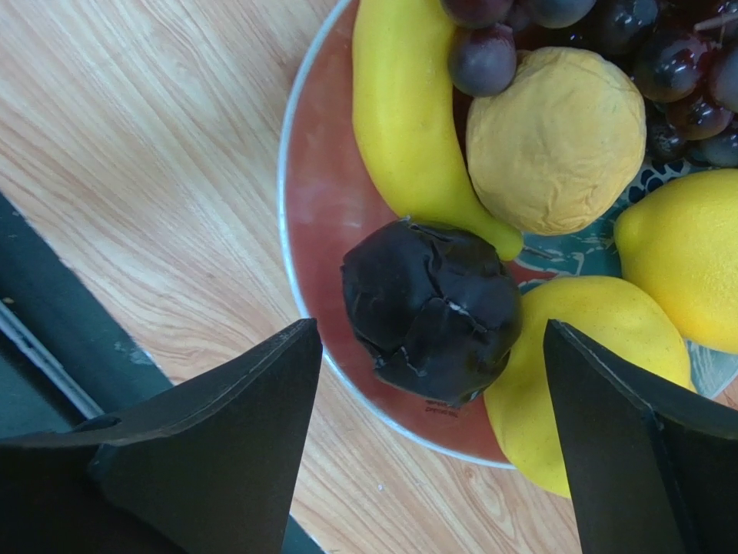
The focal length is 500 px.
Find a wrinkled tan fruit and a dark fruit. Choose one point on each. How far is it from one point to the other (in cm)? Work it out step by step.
Wrinkled tan fruit: pixel (553, 138), depth ≈ 14.4 cm
Dark fruit: pixel (431, 306), depth ≈ 14.1 cm
Offset across the image ≈ 6.0 cm
Depth offset = 14.4 - 14.1 = 0.3 cm
Distance = sqrt(offset across the image^2 + depth offset^2) = sqrt(6.0^2 + 0.3^2) = 6.0 cm
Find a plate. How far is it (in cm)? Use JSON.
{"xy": [324, 208], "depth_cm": 17.9}
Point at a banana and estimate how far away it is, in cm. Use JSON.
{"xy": [403, 115], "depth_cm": 15.2}
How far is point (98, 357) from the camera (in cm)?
21.1
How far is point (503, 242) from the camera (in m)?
0.187
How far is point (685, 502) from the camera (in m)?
0.066
